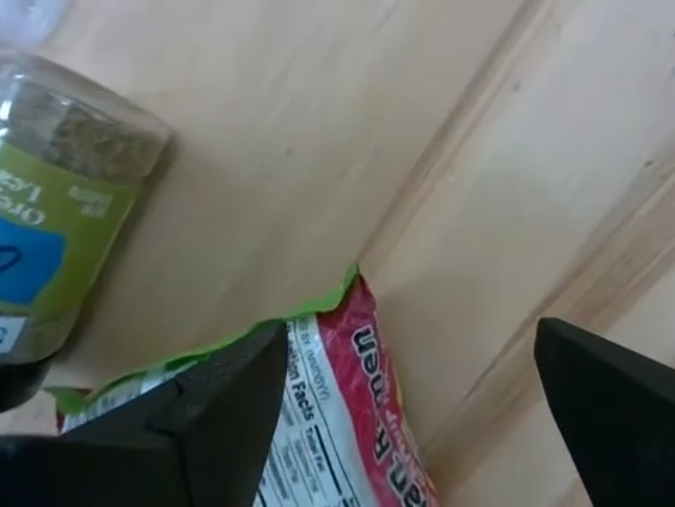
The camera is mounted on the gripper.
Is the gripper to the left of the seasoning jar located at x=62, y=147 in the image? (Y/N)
N
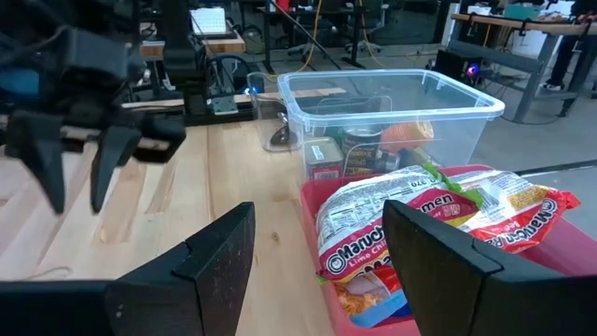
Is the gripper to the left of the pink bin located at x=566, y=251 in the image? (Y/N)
Y
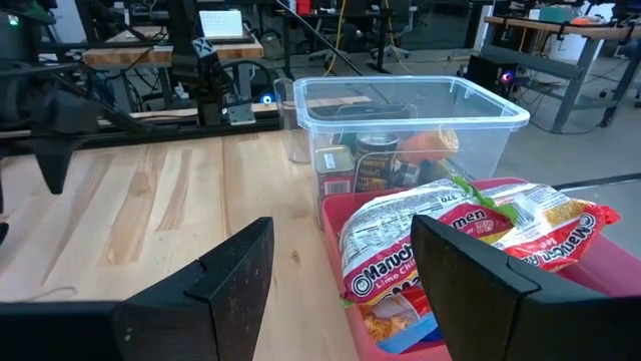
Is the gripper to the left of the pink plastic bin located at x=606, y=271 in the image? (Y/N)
Y
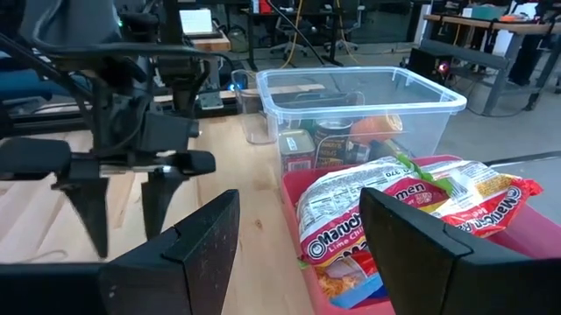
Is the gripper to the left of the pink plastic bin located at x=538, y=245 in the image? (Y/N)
Y
